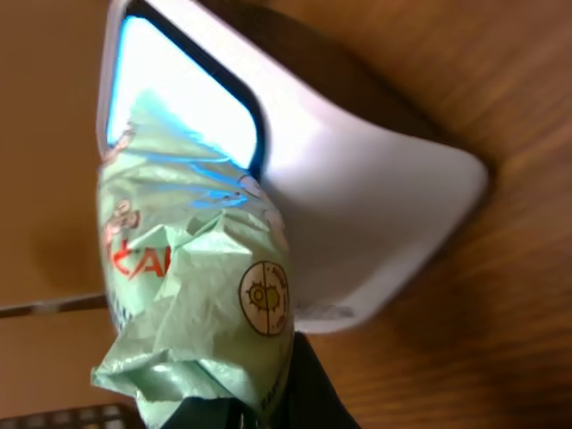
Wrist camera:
Depth order question: does the spot at <497, 231> come after the spot at <318, 151> going away from the camera?
yes
How far is the spot at <497, 231> from the spot at <452, 166>? No need to be exact.
30mm
The spot at <135, 95> closer than 60mm to the lens?
no
what is distance between the spot at <248, 335> and the spot at <361, 209>
No need to be exact.
50mm
Depth estimate for the spot at <452, 166>, please. No need to be exact.
103mm
